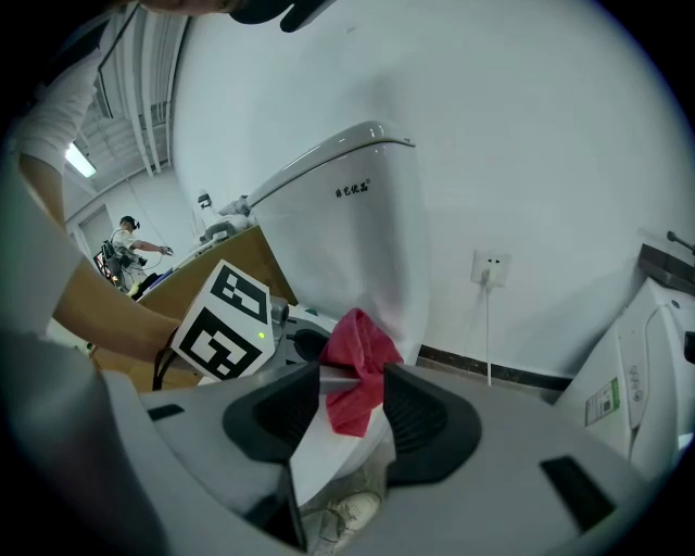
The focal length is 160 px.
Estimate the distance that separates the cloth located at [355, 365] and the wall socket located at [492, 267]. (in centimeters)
~36.6 cm
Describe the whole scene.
A gripper with black fingers holds a red cloth in front of a white toilet against a plain white wall. A white cube with black-and-white markers is on the left, near someone's arm, and another person stands in the background. On the right, a white appliance stands beyond a wall socket with a white cord plugged in.
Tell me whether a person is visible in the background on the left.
Yes, there is.
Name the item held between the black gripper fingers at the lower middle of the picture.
A red cloth
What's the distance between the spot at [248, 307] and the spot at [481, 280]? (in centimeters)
~46.0 cm
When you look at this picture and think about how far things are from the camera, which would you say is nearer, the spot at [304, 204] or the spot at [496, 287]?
The spot at [304, 204]
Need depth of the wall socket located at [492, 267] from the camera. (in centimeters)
~30.3 cm
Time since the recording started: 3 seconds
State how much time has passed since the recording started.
3 seconds
